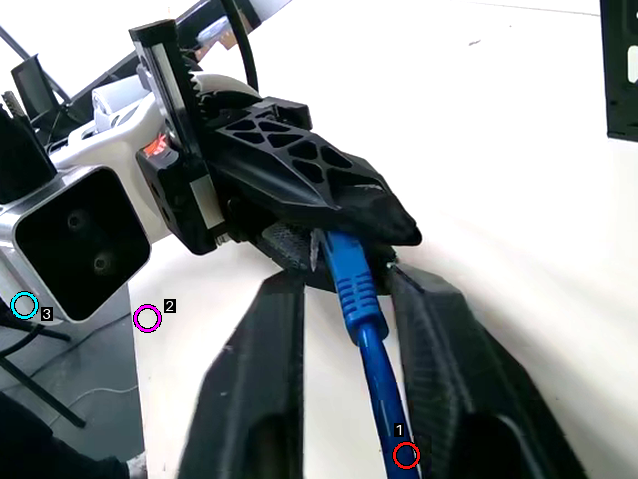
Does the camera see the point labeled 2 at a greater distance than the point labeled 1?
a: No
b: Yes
b
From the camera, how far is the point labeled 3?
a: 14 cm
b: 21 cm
a
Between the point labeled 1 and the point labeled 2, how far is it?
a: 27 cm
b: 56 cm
a
